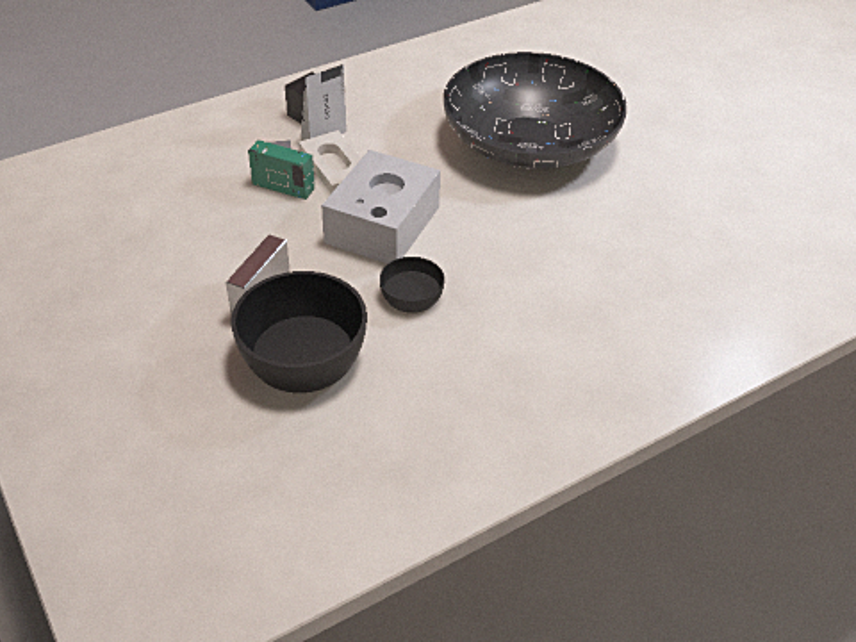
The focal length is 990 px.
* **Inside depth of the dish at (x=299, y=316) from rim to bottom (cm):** 5.1
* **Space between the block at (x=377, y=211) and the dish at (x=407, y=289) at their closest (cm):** 1.3
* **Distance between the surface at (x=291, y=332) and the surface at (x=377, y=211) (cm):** 17.8
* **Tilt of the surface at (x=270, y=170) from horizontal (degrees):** 90
